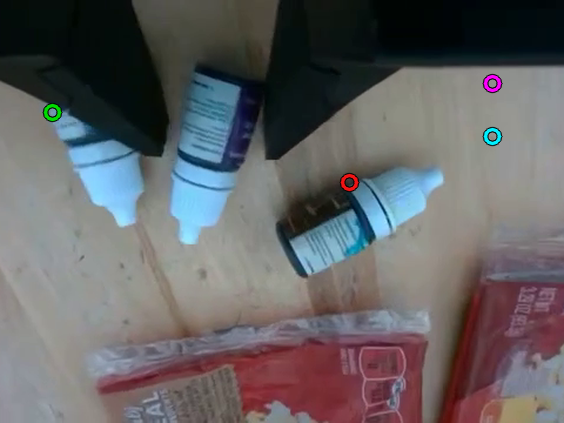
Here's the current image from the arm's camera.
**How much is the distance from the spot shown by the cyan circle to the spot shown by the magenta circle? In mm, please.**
15 mm

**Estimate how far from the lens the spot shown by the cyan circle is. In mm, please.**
113 mm

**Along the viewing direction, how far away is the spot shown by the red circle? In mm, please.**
114 mm

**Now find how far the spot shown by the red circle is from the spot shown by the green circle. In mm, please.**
81 mm

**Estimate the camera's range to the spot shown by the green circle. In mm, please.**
87 mm

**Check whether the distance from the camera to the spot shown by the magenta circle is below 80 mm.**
no

